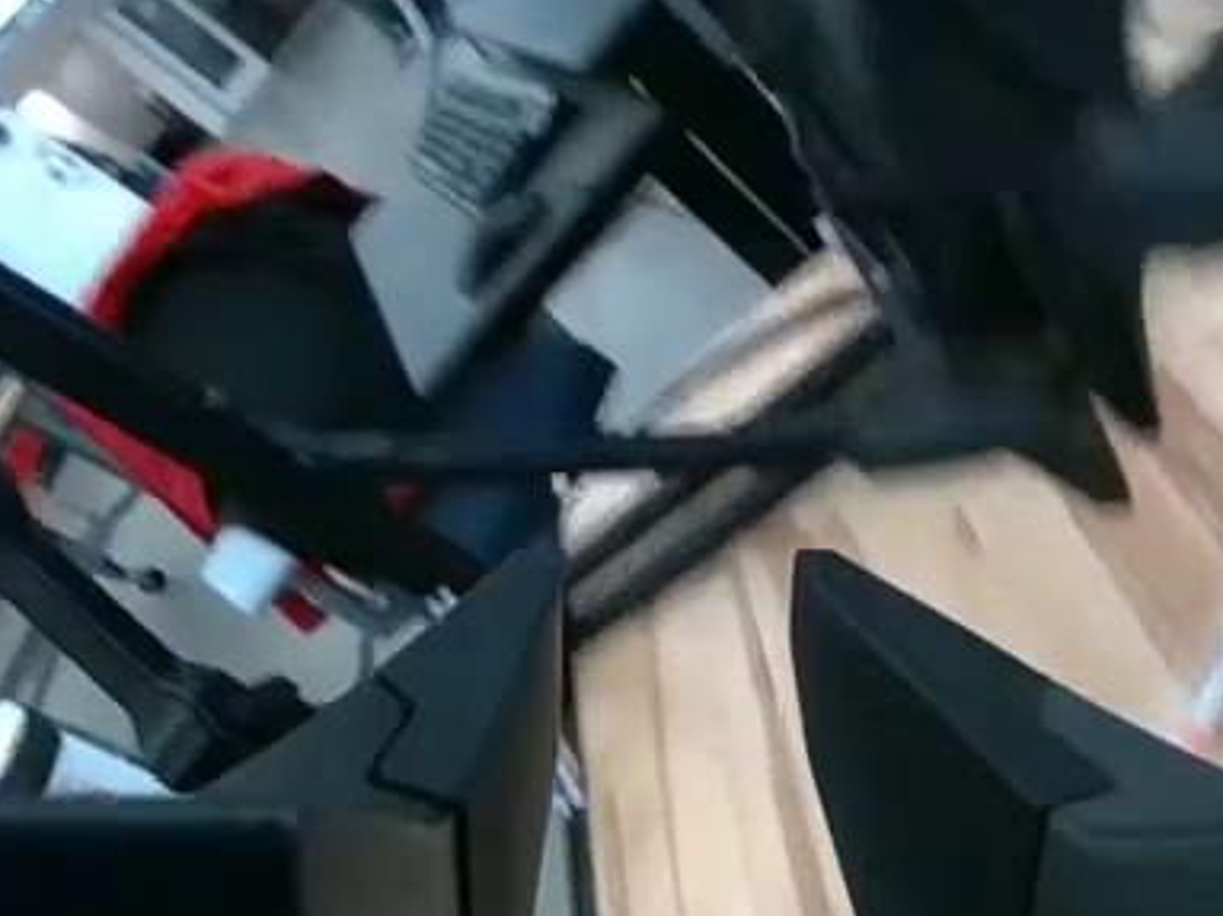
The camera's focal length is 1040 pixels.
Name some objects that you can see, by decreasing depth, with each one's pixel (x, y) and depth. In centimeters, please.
black office chair: [273, 307], 167.6 cm
red jacket: [212, 183], 163.8 cm
computer keyboard: [483, 129], 118.6 cm
black computer mouse: [512, 221], 98.8 cm

